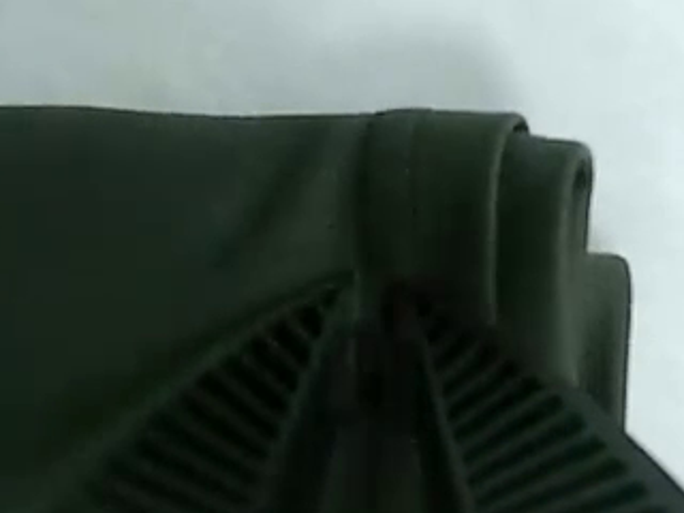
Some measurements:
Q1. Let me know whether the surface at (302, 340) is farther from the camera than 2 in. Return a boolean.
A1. True

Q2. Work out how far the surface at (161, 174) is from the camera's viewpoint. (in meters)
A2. 0.124 m.

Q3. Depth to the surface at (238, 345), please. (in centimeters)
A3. 11.5 cm.

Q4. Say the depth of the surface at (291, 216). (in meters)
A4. 0.123 m.

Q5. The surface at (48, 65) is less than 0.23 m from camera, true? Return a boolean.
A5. True

